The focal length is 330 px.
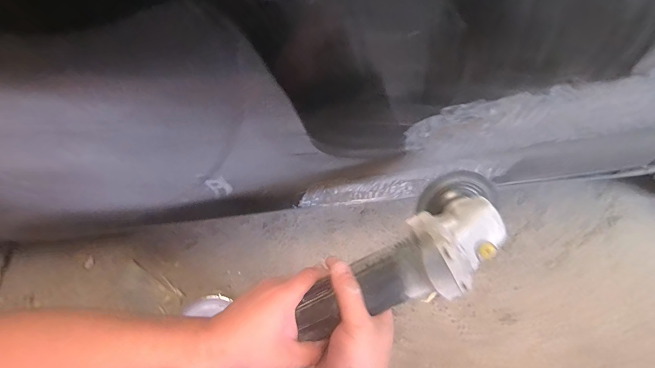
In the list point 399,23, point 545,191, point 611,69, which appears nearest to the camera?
point 399,23

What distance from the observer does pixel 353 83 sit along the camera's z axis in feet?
0.92

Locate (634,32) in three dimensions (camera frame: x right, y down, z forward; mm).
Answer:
(265, -131, 284)

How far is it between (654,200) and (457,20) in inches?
45.34

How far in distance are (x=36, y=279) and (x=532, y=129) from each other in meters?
1.09

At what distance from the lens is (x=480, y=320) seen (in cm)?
82.2

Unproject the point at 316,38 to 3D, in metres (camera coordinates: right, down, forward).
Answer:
(-0.008, -0.104, 0.236)

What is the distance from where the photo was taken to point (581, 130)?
458 mm

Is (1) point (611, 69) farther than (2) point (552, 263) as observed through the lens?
No

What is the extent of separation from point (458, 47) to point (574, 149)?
0.39 metres

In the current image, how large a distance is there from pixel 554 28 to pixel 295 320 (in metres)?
0.35

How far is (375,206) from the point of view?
937 millimetres

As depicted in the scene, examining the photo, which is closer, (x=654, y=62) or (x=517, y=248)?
(x=654, y=62)

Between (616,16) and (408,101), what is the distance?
0.563 ft

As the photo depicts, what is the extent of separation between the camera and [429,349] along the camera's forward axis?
2.594 feet

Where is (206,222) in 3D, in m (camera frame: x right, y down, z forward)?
(-0.319, 0.100, 0.871)

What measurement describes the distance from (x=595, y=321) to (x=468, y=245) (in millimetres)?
794

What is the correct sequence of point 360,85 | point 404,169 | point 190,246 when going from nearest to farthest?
point 360,85, point 404,169, point 190,246

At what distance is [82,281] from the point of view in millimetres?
836

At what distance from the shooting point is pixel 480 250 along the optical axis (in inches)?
12.62

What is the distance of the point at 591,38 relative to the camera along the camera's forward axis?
0.925 feet

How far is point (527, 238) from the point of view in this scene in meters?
0.91

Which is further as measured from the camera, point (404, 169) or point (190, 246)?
point (190, 246)
